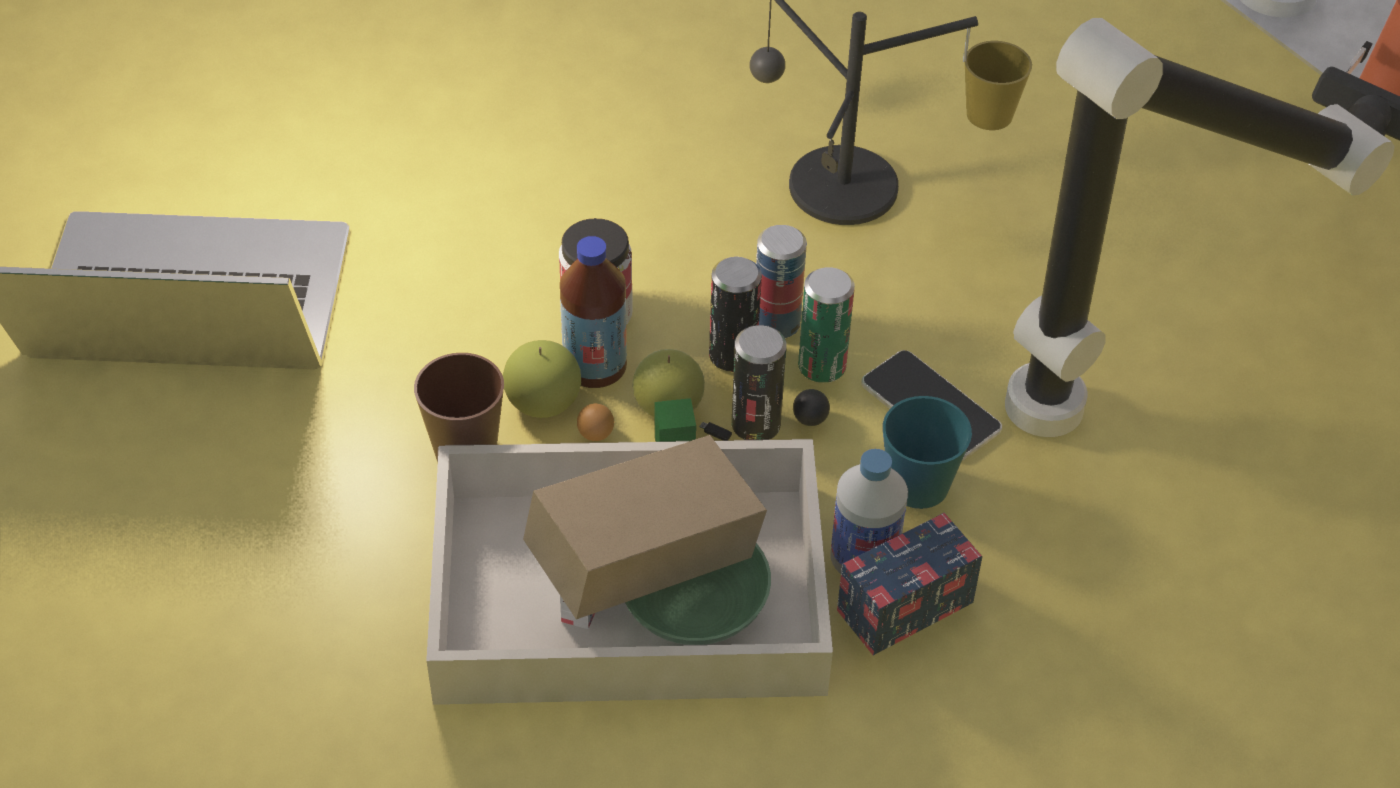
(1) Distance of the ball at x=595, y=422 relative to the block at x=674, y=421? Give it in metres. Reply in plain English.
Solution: The Euclidean distance from the block at x=674, y=421 to the ball at x=595, y=422 measures 0.09 m.
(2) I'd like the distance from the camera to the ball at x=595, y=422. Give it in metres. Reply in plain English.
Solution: The ball at x=595, y=422 sits 2.20 m from the camera.
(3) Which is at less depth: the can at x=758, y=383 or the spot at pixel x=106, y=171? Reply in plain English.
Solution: Of the can at x=758, y=383 and the spot at pixel x=106, y=171, nearest the camera position is the can at x=758, y=383.
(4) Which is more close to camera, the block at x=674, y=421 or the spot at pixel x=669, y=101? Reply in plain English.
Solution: Comparing the block at x=674, y=421 and the spot at pixel x=669, y=101, the smaller distance from the camera belongs to the block at x=674, y=421.
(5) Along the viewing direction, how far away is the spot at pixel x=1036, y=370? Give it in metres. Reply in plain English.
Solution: The distance from the camera to the spot at pixel x=1036, y=370 is 2.20 m.
